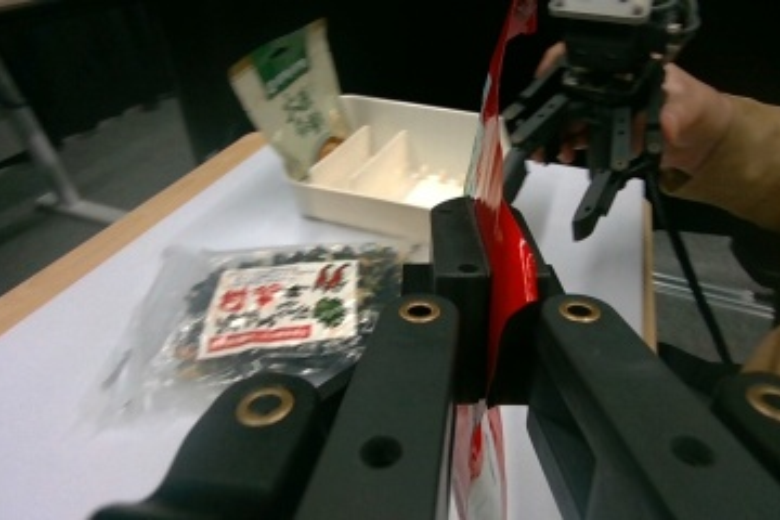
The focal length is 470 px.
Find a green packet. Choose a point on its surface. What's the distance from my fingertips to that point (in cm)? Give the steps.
Where the fingertips would meet: at (462, 240), depth ≈ 10.8 cm
Green packet: at (284, 76), depth ≈ 47.0 cm
Forward = object depth - fingertip depth = 47.0 - 10.8 = 36.2 cm
Right of the fingertips ≈ -16.2 cm
Down from the fingertips ≈ -18.0 cm
Total distance = √(forward² + right² + down²) = √(36.2² + (-16.2)² + (-18.0)²) = 43.6 cm
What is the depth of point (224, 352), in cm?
35.1
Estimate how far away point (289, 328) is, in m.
0.363
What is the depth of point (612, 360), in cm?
6.6
